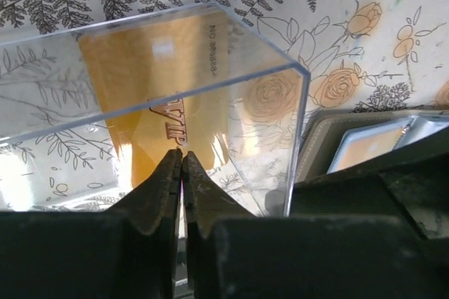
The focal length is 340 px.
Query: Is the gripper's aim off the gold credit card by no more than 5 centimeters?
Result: yep
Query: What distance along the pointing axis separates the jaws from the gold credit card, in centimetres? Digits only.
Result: 2.7
